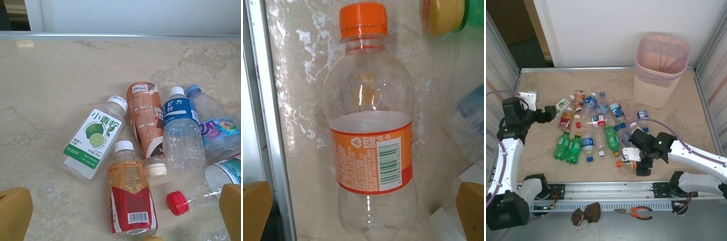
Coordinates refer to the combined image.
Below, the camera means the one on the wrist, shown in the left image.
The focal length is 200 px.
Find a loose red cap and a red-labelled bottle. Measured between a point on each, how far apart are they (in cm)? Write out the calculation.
Loose red cap: at (177, 203), depth: about 27.9 cm
Red-labelled bottle: at (131, 196), depth: about 25.0 cm
Difference across the image: about 7.0 cm
Depth difference = 27.9 - 25.0 = 2.9 cm
Total distance = sqrt(difference across the image^2 + depth difference^2) = sqrt(7.0^2 + 2.9^2) = 7.6 cm
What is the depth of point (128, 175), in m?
0.266
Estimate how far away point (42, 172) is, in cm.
30.4
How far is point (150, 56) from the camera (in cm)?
50.4
